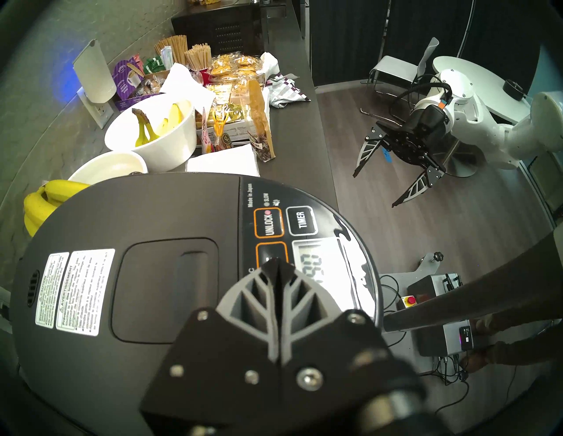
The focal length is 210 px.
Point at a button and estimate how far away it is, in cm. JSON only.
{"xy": [302, 220], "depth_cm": 13.7}
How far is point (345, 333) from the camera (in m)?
0.068
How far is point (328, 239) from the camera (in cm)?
13.0
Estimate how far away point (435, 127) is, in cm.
30.1
